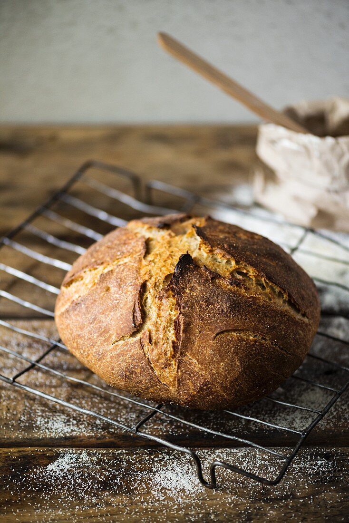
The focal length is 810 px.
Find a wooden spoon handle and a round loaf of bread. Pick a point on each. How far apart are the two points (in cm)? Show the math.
Wooden spoon handle: pixel (227, 83), depth ≈ 84.5 cm
Round loaf of bread: pixel (189, 313), depth ≈ 66.6 cm
Difference across the image ≈ 23.0 cm
Depth difference = 84.5 - 66.6 = 17.9 cm
Distance = √(difference across the image² + depth difference²) = √(23.0² + 17.9²) = 29.1 cm
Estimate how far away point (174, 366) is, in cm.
66.2
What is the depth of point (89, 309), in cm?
70.0
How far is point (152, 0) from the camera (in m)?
1.075
